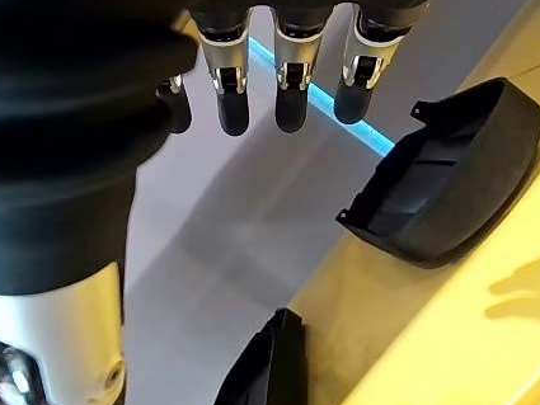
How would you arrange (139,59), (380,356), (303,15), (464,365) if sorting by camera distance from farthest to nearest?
1. (380,356)
2. (464,365)
3. (303,15)
4. (139,59)

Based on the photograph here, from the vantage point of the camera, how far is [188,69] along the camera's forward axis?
0.063 metres

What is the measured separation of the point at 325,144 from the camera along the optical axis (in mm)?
759

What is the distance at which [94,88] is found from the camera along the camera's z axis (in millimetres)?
50

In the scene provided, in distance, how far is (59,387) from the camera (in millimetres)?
77

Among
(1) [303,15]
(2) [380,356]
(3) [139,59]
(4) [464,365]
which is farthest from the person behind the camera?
(2) [380,356]

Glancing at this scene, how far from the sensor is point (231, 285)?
802mm

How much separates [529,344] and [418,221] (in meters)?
0.077

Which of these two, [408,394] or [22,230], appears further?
[408,394]

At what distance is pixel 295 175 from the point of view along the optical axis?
767mm

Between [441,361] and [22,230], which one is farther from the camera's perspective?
[441,361]

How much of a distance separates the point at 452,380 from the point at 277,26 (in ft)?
0.525

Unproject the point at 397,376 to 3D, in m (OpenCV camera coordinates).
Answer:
(0.065, 0.089, 0.208)

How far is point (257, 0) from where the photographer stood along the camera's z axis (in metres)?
0.080

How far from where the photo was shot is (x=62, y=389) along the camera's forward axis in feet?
0.253

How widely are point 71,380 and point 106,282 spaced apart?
0.075 ft

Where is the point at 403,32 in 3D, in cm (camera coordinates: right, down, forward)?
(4.4, -5.6, 13.1)

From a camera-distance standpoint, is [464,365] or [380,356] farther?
[380,356]

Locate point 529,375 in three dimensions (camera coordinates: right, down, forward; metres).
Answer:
(0.087, 0.058, 0.137)

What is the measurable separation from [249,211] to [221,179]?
0.270ft

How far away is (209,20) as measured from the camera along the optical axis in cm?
13.4

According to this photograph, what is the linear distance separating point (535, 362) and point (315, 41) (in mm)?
139

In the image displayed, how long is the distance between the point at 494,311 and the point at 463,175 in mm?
66
